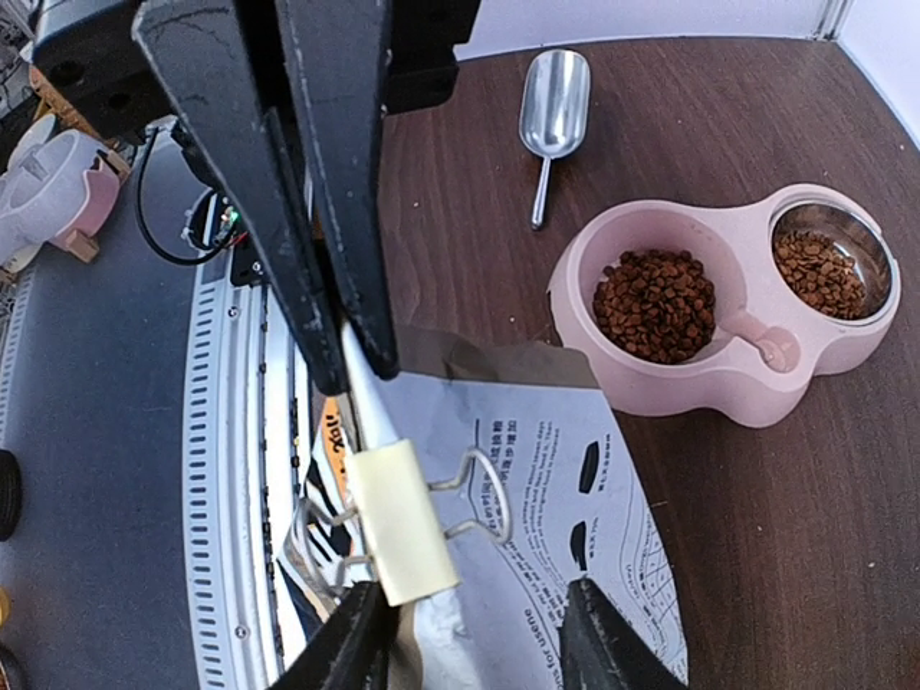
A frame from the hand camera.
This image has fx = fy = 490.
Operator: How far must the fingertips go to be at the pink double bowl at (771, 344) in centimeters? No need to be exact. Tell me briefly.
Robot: 29 cm.
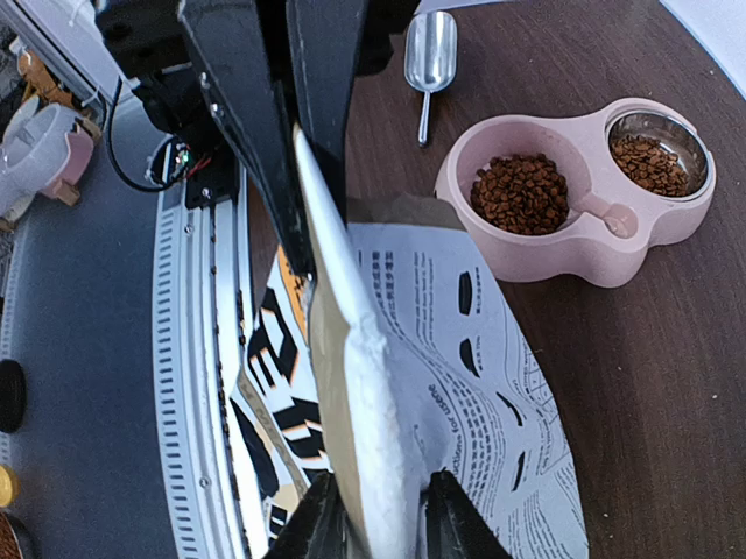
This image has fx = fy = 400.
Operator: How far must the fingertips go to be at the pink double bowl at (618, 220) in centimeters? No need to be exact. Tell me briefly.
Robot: 31 cm.
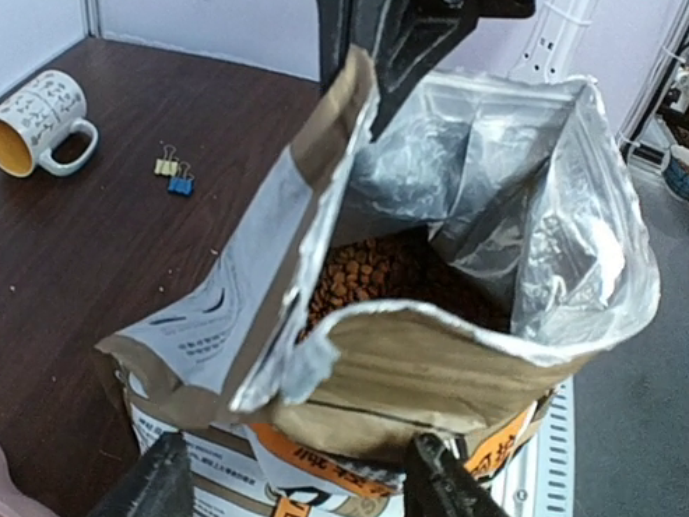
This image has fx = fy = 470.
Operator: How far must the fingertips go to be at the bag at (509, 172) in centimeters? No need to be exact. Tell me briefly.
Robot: 16 cm.
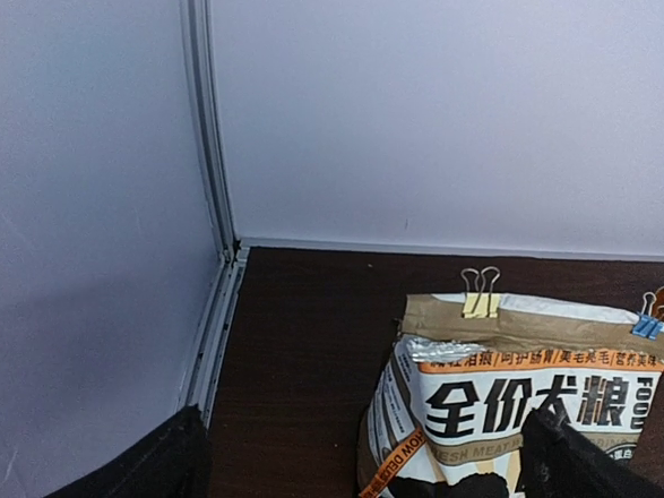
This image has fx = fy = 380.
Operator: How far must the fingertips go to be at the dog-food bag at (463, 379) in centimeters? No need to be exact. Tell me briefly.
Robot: 16 cm.
